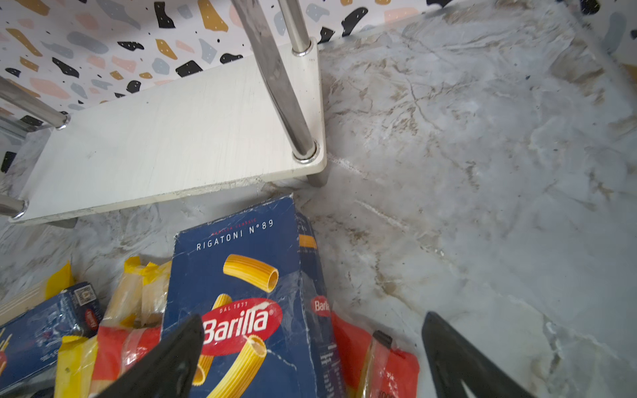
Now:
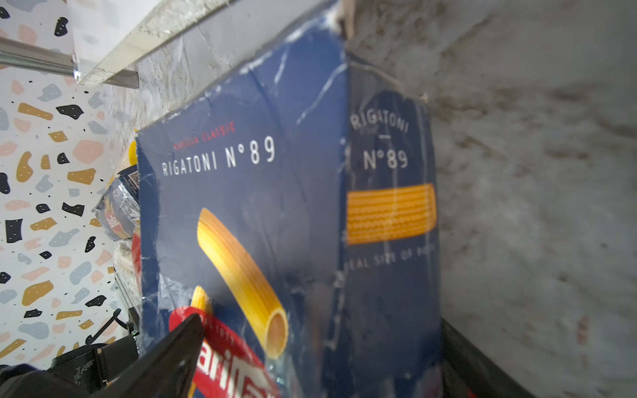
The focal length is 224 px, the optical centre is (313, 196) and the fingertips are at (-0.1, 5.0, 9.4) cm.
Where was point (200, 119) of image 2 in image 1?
[237, 219]
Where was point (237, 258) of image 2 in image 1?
[251, 265]
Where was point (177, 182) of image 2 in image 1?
[208, 250]
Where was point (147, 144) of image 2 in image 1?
[186, 238]
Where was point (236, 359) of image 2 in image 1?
[248, 310]
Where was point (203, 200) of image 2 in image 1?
[231, 251]
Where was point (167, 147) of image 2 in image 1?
[205, 236]
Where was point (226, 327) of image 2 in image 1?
[241, 300]
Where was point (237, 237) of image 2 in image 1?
[252, 257]
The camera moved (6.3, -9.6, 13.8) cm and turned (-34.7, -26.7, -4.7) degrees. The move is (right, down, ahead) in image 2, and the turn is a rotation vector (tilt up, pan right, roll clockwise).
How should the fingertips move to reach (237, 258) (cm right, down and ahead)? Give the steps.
Same point in image 1: (251, 265)
Lens distortion: small
With the camera's turn undone = (251, 265) rotated by (34.7, 26.7, 4.7) degrees = (361, 122)
Disparity in y = 122 − 258 = -136 px
Pixels from centre = 122 − 196 = -74 px
Depth = (focal length × move down − pixels from centre × move ahead) / disparity = (224 × (-9.6) − (-74) × 13.8) / (-136) = (-2150.4 − (-1021.2)) / (-136) = -1129.2 / (-136) = 8.3 cm
Right of the camera ≈ -2.8 cm
Down from the camera ≈ 2.1 cm
From the fingertips = (right, down, depth) − fingertips = (-2.8, 2.1, 8.3) − (-0.1, 5.0, 9.4) = (-2.7, -2.9, -1.1) cm
Between the fingers? no
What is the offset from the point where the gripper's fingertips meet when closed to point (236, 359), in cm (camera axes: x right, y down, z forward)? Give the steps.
Same point in image 1: (248, 310)
Lens distortion: small
With the camera's turn undone = (248, 310) rotated by (34.7, 26.7, 4.7) degrees = (356, 162)
Disparity in y = 162 − 359 = -197 px
Pixels from centre = 162 − 196 = -34 px
Depth = (focal length × move down − pixels from centre × move ahead) / disparity = (224 × (-9.6) − (-34) × 13.8) / (-197) = (-2150.4 − (-469.2)) / (-197) = -1681.2 / (-197) = 8.5 cm
Right of the camera ≈ -2.9 cm
Down from the camera ≈ 5.8 cm
From the fingertips = (right, down, depth) − fingertips = (-2.9, 5.8, 8.5) − (-0.1, 5.0, 9.4) = (-2.8, 0.8, -0.9) cm
Between the fingers? maybe
